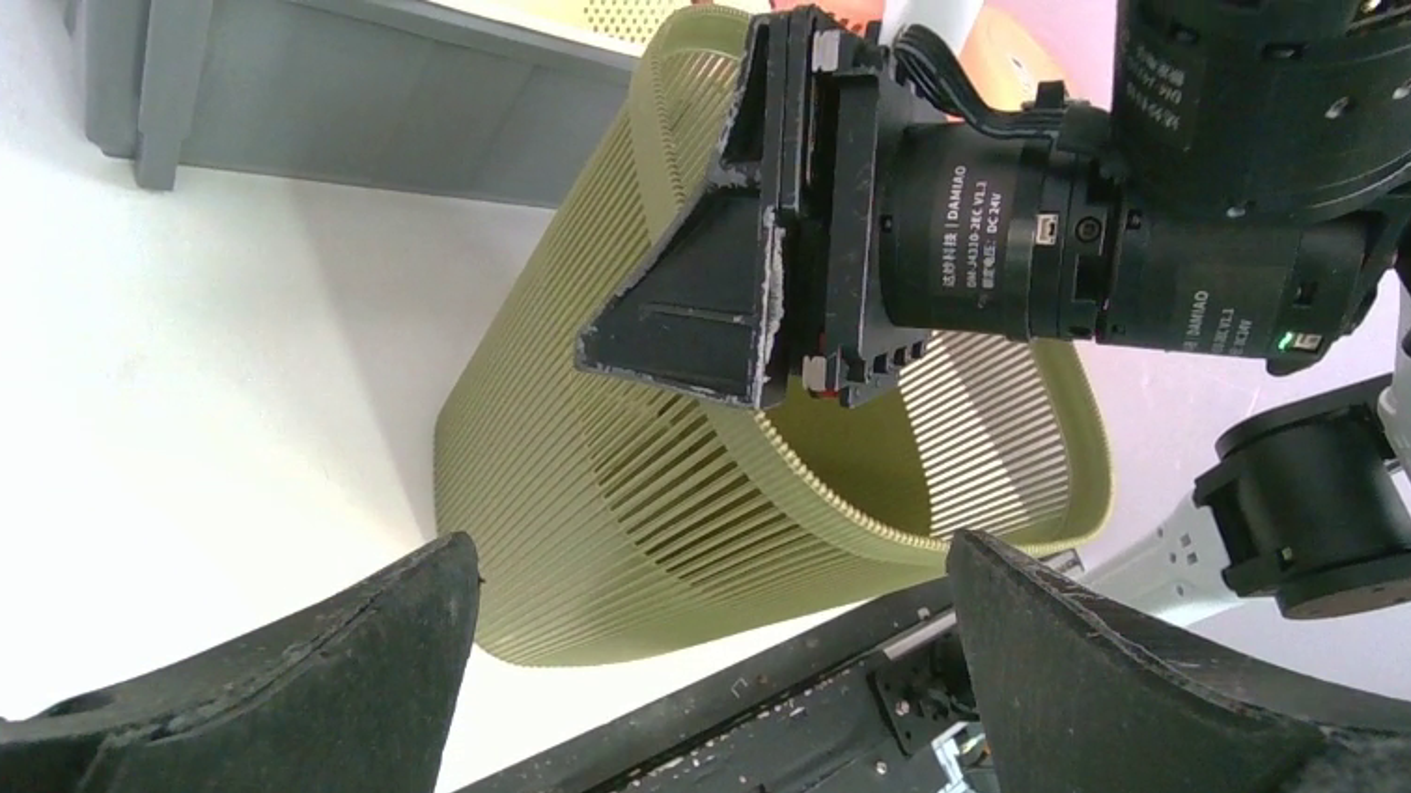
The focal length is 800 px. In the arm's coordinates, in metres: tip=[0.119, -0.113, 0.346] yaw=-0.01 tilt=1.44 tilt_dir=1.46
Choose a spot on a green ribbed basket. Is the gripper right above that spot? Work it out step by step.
Green ribbed basket: pixel (682, 521)
Spot straight below the gripper: (308, 774)
Error right in the image ≈ 0.066 m
Error up in the image ≈ 0.067 m
Image right, in the arm's axes = (cos(yaw), sin(yaw)) = (cos(-0.01), sin(-0.01)) = (1.000, -0.010)
Image up, in the arm's axes = (-sin(yaw), cos(yaw)) = (0.010, 1.000)
Move = error right × image right + error up × image up = 0.066 × (1.000, -0.010) + 0.067 × (0.010, 1.000) = (0.067, 0.066) m
Goal = tip + move = (0.119, -0.113) + (0.067, 0.066) = (0.186, -0.047) m
Distance to move = √(0.067² + 0.066²) = 0.094 m
Lined up (within 0.02 m)? 0.094 ≥ 0.02, so no
